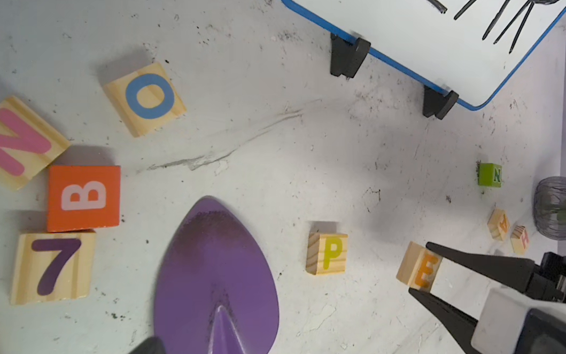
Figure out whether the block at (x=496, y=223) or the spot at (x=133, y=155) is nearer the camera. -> The spot at (x=133, y=155)
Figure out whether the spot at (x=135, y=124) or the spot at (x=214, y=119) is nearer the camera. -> The spot at (x=135, y=124)
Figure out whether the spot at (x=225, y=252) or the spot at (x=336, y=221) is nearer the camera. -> The spot at (x=225, y=252)
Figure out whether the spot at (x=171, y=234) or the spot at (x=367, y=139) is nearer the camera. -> The spot at (x=171, y=234)
